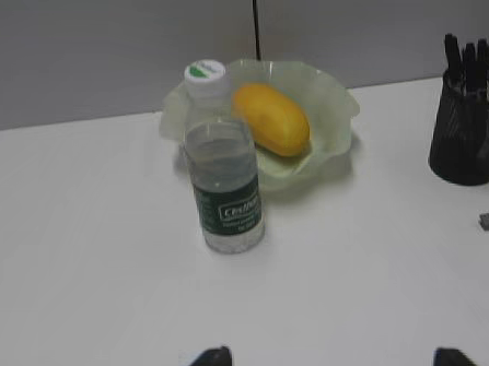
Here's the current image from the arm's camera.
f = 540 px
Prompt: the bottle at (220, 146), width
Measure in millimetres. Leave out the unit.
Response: 56

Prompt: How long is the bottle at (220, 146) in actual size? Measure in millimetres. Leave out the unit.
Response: 174

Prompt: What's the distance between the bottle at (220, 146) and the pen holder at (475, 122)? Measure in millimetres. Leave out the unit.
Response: 251

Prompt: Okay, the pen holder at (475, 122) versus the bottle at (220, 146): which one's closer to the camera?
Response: bottle

